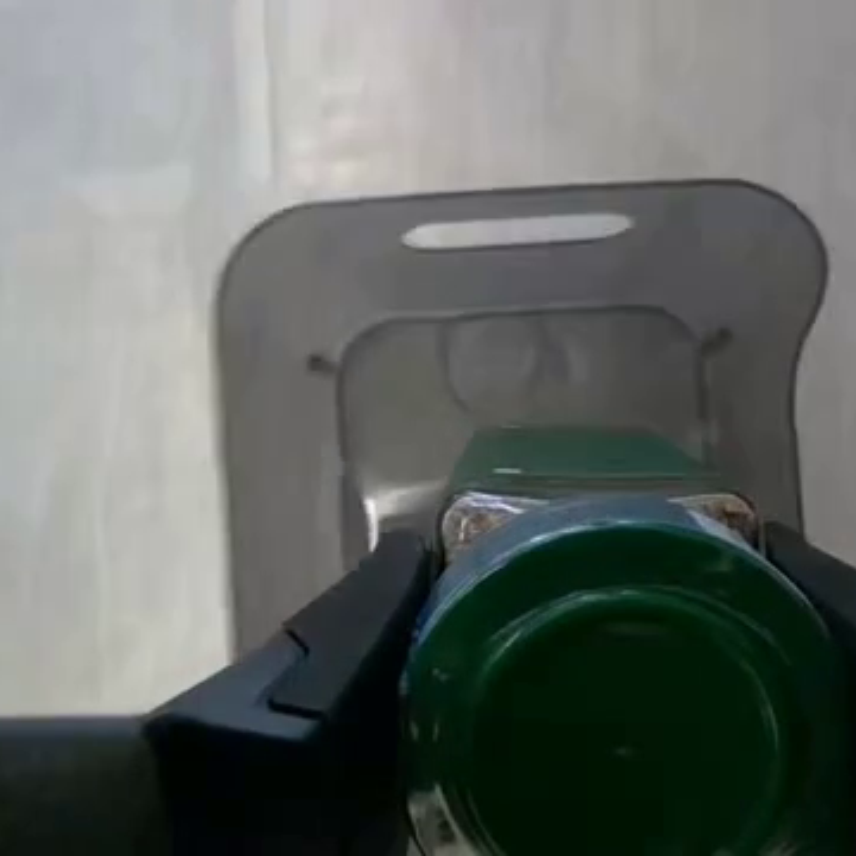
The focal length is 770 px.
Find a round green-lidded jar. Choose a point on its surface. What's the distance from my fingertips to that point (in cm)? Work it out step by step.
Where the fingertips would meet: pixel (589, 569), depth: about 11.0 cm
Round green-lidded jar: pixel (624, 681), depth: about 6.8 cm
Ahead = object depth - fingertip depth = 6.8 - 11.0 = -4.2 cm
Right of the fingertips: about -0.1 cm
Down from the fingertips: about 0.3 cm
Distance = sqrt(ahead^2 + right^2 + down^2) = sqrt((-4.2)^2 + (-0.1)^2 + 0.3^2) = 4.2 cm
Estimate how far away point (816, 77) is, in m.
0.26
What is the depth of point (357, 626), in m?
0.07
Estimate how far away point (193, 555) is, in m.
0.24
